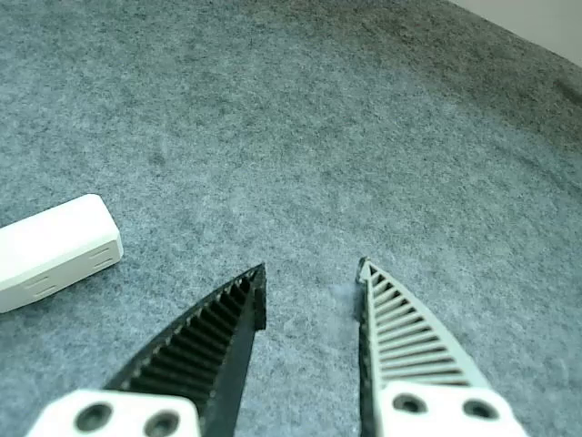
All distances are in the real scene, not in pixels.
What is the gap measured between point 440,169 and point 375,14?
12.7 cm

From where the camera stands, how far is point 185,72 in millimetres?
220

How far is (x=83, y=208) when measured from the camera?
0.148 m

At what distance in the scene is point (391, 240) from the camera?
214 millimetres

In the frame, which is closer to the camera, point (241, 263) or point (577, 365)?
point (241, 263)

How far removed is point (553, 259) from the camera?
24.2 centimetres

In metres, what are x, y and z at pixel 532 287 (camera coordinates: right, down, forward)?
(0.134, 0.038, 0.229)

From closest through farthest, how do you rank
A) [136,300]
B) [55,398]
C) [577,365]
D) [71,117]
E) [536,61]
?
1. [55,398]
2. [136,300]
3. [71,117]
4. [577,365]
5. [536,61]

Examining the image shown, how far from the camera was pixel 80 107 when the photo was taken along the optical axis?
193 millimetres

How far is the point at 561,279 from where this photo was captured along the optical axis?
23.7 centimetres

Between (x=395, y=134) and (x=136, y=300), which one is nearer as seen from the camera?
(x=136, y=300)

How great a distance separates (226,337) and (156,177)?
0.112m

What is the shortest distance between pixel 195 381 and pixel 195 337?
0.013m

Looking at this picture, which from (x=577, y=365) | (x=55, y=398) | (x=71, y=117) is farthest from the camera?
(x=577, y=365)

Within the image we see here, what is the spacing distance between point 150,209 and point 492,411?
0.152 metres

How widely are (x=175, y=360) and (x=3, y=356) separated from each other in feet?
0.320

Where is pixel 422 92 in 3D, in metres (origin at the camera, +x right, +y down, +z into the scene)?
(0.086, -0.082, 0.270)

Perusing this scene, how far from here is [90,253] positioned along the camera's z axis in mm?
147

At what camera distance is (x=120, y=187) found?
0.183 metres

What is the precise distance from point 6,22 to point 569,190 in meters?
0.342

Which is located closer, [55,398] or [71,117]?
[55,398]

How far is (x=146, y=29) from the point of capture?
22.4 cm

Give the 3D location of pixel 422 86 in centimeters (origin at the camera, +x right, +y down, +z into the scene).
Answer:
(8.7, -8.7, 27.3)
